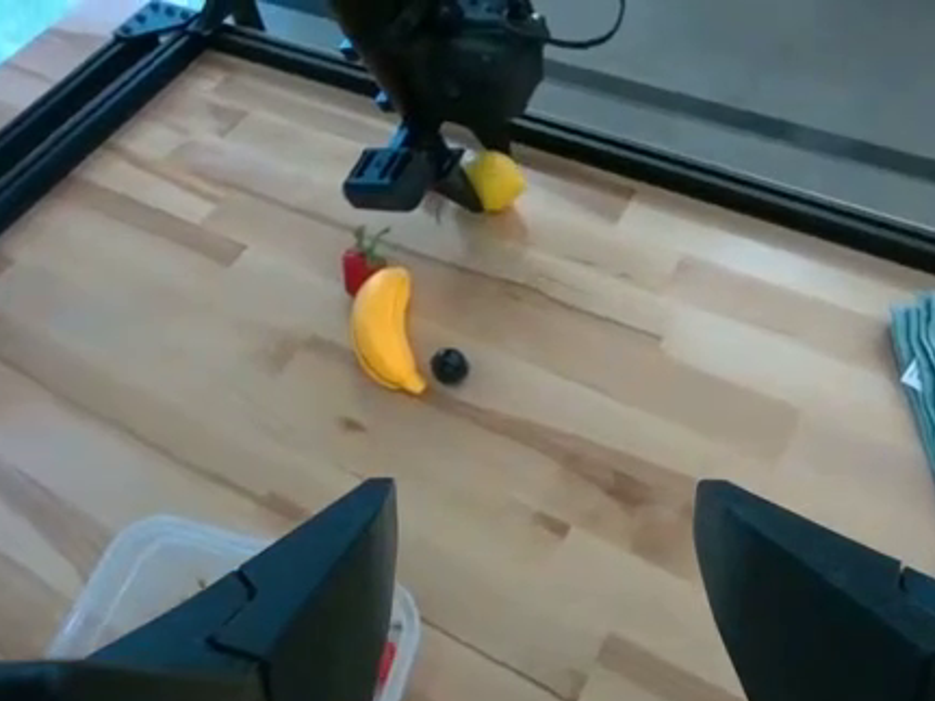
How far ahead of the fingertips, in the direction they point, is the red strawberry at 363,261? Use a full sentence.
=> The approach-axis offset between the TCP and the red strawberry at 363,261 is 39.6 cm.
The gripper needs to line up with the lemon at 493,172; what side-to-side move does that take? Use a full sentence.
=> To be in line with the lemon at 493,172, the fingertips should slide 1.5 cm left.
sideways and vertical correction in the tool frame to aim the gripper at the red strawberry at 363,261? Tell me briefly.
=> Move 10.5 cm left and 3.5 cm down.
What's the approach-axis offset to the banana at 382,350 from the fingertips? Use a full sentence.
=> Only counting the approach direction, the banana at 382,350 is forward of the fingertip plane by 33.7 cm.
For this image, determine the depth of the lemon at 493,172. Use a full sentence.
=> Looking through the camera, the lemon at 493,172 is about 51.3 cm away.
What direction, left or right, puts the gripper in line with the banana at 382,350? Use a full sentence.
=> The lateral correction needed for the banana at 382,350 is to the left.
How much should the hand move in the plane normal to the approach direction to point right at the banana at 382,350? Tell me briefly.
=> Go 8.5 cm left and 8.1 cm down.
